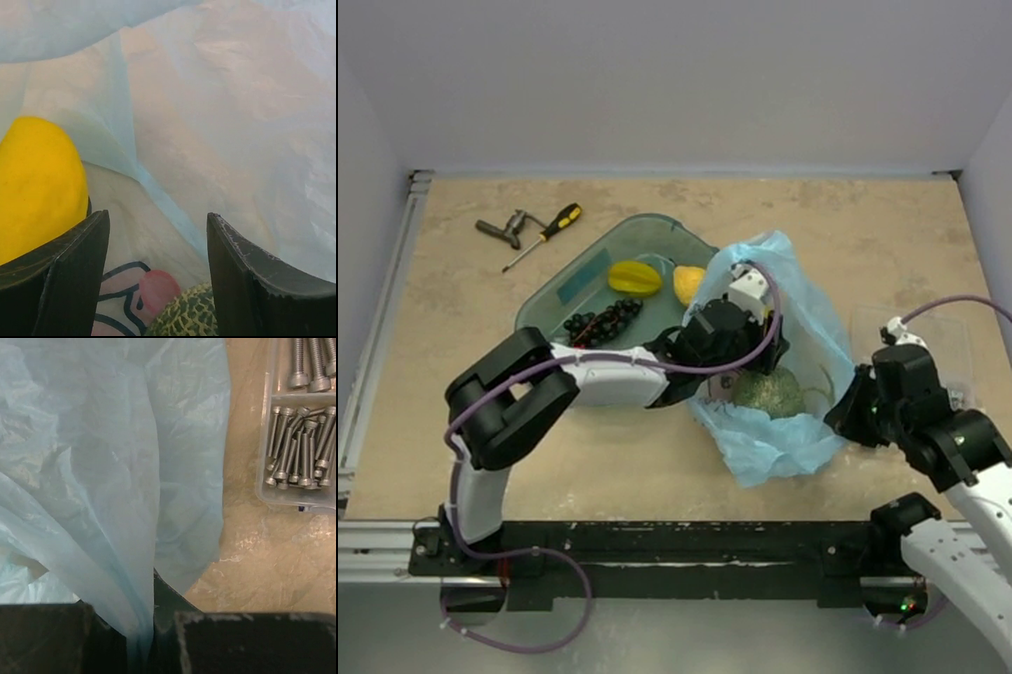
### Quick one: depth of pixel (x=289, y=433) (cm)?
22

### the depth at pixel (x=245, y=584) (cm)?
26

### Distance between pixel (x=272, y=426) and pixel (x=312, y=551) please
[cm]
10

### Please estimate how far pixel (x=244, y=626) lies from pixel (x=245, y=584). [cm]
24

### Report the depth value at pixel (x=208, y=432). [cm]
23

